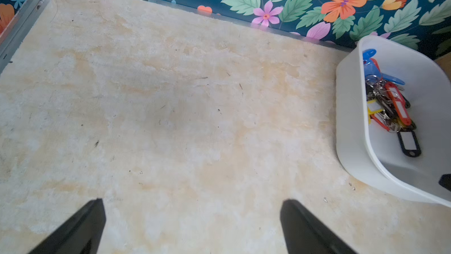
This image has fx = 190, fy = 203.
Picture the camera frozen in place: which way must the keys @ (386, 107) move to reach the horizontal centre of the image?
left
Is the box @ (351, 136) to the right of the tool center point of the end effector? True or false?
true
